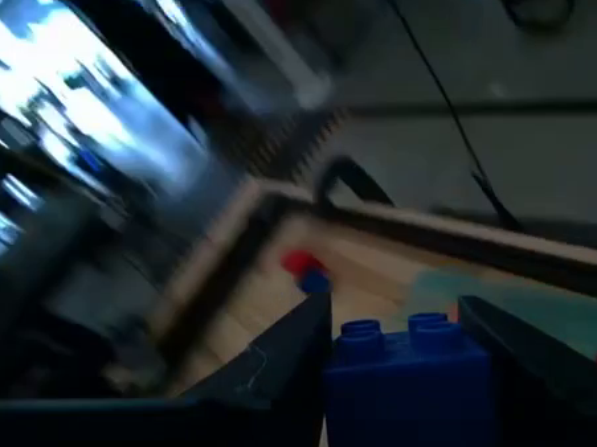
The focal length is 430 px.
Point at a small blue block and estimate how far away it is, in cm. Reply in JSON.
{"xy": [315, 282], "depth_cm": 50.8}
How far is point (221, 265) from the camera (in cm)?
67.3
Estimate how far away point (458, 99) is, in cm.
206.1
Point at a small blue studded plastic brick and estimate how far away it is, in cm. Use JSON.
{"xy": [409, 384], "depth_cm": 7.7}
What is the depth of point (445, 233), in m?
0.44
